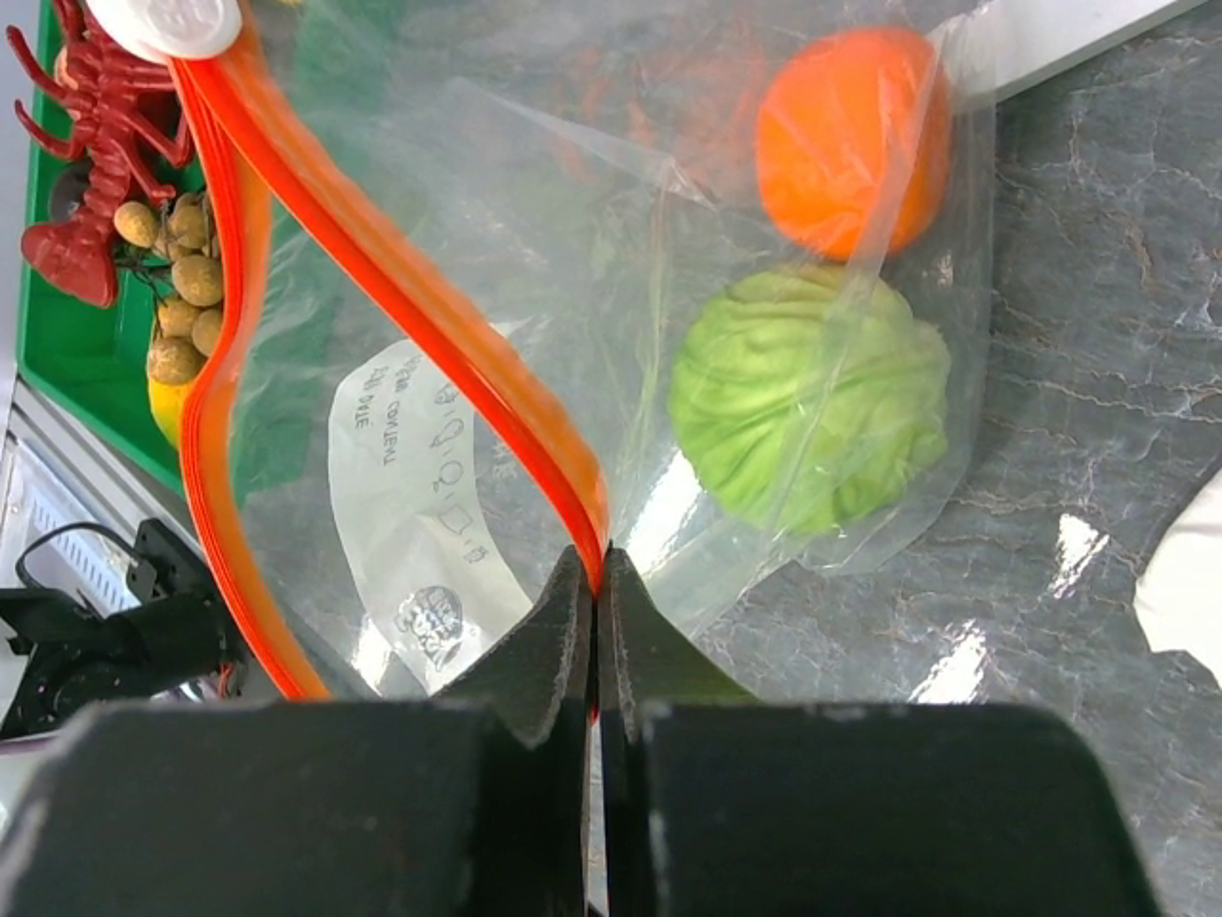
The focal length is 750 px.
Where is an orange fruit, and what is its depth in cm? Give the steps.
Pixel: (854, 113)
Edges: (757, 143), (949, 143)
Apparent size = 949 - 757 = 192 px
Physical size: about 6.1 cm
Distance = focal length * physical size / apparent size = 750 * 6.1 / 192 = 23.8 cm
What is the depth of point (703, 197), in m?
0.33
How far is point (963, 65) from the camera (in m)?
0.26
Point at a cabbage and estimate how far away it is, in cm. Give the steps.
Pixel: (787, 371)
Edges: (683, 454), (939, 334)
Apparent size = sqrt((939 - 683)^2 + (454 - 334)^2) = 283 px
Physical size: about 9.5 cm
Distance = focal length * physical size / apparent size = 750 * 9.5 / 283 = 25.2 cm
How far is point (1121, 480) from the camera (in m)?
0.28
